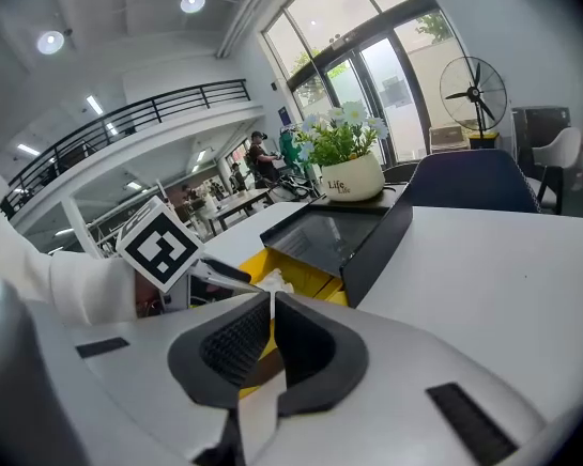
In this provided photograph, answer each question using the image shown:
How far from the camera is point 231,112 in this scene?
324.0 cm

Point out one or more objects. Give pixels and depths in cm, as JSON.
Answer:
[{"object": "box", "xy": [296, 267], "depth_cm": 30.7}]

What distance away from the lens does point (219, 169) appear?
203.04 inches

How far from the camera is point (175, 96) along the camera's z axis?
8.203ft

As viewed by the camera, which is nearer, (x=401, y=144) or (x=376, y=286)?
(x=376, y=286)

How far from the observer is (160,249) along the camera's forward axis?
123mm

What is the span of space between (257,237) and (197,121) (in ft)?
13.00

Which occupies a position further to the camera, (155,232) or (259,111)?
(259,111)

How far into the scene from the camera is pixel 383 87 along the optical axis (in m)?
1.96

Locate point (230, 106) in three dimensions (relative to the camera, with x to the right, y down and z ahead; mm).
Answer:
(-1481, -3163, 3143)

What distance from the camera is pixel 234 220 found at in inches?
157.30

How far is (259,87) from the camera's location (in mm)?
3268

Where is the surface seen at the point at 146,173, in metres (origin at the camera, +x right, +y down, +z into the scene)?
(-4.351, -1.697, 3.528)

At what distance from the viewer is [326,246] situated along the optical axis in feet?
0.76

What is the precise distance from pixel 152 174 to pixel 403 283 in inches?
232.92

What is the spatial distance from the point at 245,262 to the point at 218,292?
0.12 meters

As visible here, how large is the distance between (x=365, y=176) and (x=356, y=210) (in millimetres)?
60

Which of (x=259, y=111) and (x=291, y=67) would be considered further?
(x=259, y=111)
